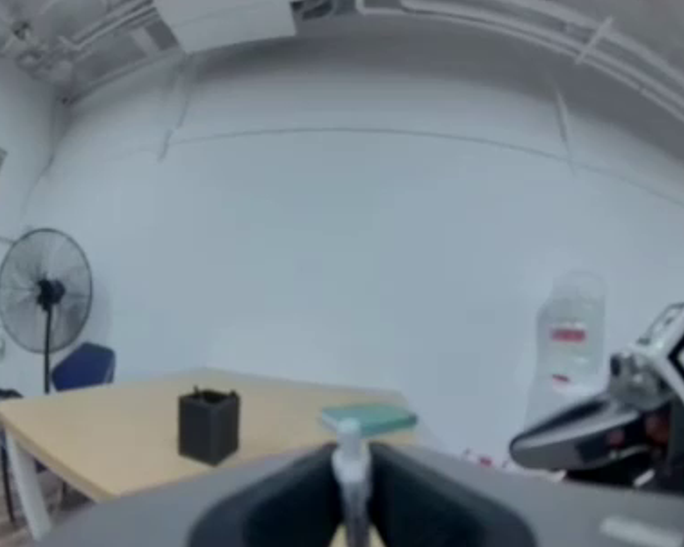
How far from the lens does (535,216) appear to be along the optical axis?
4.202 feet

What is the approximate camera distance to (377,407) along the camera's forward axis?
2.515ft

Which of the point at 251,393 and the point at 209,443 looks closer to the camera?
the point at 209,443

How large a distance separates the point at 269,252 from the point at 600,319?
1.607 m

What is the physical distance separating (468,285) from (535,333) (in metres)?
0.432

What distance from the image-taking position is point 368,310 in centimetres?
127.1

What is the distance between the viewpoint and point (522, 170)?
1346 mm

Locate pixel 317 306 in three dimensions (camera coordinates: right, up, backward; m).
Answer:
(-0.118, -0.160, -1.300)

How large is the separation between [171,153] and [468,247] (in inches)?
76.19

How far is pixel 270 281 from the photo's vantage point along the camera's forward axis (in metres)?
1.354

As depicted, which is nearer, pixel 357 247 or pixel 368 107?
pixel 357 247

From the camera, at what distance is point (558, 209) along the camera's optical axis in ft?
4.187

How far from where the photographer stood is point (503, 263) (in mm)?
1248

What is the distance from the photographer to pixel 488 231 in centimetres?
129.0

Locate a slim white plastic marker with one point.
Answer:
(353, 526)

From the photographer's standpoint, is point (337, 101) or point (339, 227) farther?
point (337, 101)

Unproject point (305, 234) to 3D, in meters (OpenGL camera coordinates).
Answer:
(-0.188, 0.199, -1.387)

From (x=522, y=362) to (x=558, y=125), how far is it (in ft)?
5.178
